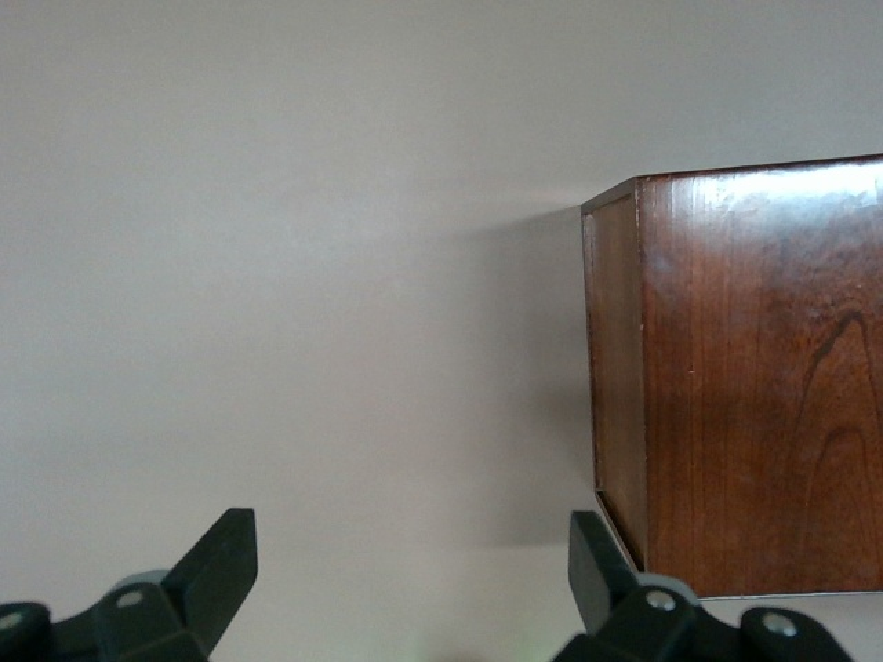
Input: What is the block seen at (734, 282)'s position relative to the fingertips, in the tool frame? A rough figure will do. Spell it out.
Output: Right by twenty-three centimetres; up by eight centimetres; forward by twenty-five centimetres.
